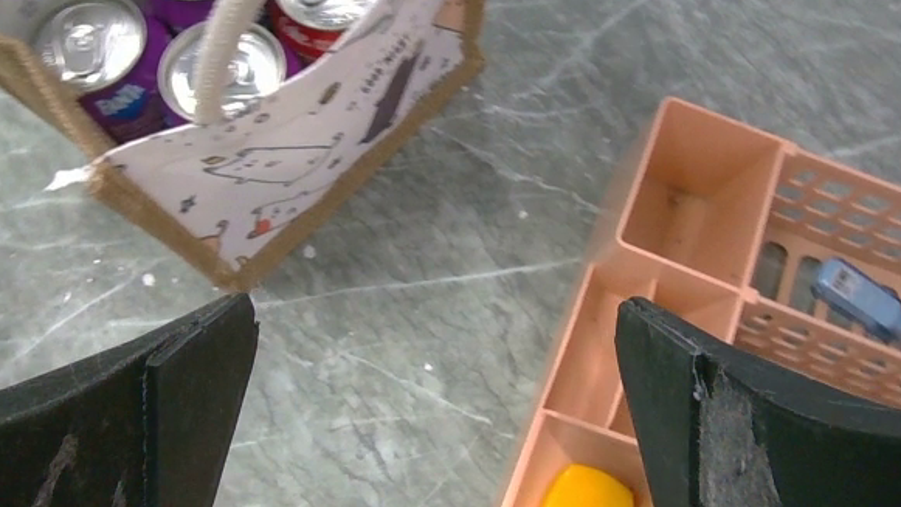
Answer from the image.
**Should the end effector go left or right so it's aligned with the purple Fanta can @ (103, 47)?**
left

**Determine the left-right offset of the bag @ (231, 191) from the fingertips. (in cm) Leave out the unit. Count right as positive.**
-9.8

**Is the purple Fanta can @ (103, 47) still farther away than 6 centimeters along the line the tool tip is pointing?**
Yes.

